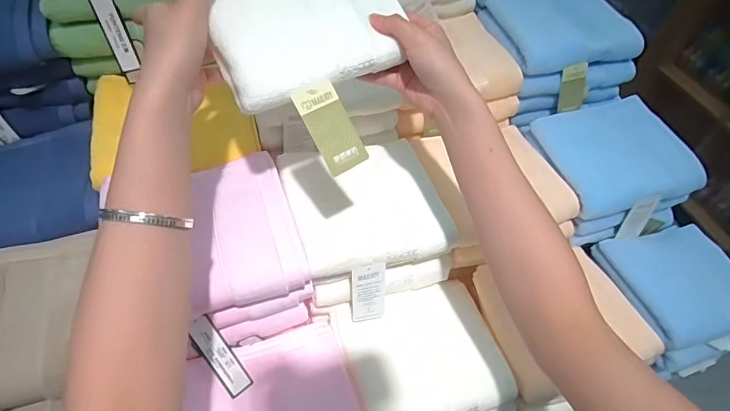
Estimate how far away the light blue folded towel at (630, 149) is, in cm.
61.9
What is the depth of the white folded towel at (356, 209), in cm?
51.6
